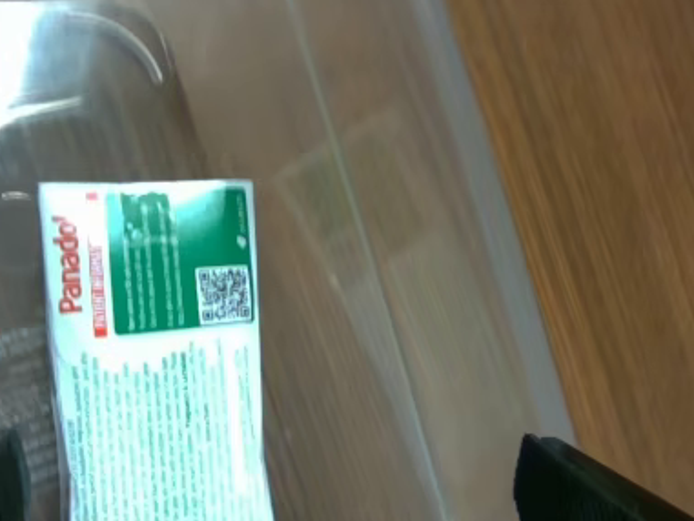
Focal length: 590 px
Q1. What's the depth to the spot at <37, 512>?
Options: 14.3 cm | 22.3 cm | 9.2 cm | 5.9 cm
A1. 14.3 cm

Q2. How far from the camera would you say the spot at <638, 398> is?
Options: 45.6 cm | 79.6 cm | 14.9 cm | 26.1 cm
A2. 26.1 cm

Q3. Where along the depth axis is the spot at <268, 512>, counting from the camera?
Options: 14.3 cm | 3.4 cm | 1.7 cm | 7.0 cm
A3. 14.3 cm

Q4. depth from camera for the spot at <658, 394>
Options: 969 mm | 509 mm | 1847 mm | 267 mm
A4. 267 mm

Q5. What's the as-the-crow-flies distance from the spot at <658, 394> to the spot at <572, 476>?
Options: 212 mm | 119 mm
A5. 212 mm

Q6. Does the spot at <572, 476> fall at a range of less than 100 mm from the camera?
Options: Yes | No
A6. Yes

